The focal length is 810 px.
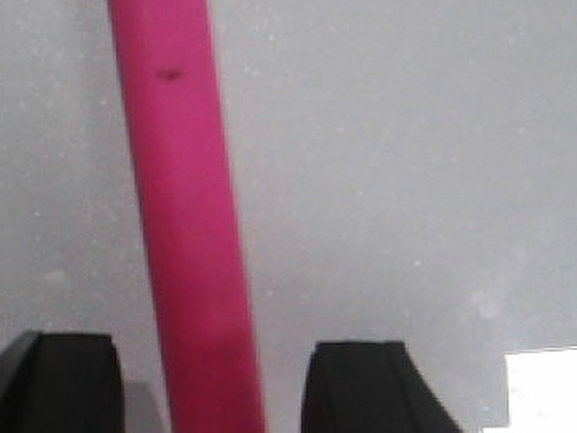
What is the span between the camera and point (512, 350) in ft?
0.468

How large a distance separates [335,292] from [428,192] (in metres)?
0.023

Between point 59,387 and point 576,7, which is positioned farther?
point 576,7

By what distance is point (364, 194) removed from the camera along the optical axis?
0.454 ft

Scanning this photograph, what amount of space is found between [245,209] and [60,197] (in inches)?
1.22

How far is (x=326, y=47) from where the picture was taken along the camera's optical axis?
5.37 inches

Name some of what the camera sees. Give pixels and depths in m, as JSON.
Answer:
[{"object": "pink marker", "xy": [183, 180], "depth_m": 0.128}]

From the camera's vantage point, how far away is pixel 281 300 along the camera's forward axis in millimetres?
138

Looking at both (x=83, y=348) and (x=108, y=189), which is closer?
(x=83, y=348)

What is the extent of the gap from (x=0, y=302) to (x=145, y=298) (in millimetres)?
24

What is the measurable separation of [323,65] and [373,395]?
0.059 meters

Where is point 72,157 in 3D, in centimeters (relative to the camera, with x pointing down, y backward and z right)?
(-1.0, -13.3, -3.6)

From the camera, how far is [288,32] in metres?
0.136

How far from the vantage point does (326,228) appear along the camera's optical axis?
0.454 ft

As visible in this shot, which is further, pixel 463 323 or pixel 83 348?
pixel 463 323

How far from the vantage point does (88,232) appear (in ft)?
0.441

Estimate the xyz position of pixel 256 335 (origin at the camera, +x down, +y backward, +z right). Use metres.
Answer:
(0.020, -0.138, -0.005)

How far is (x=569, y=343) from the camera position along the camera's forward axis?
5.66 inches
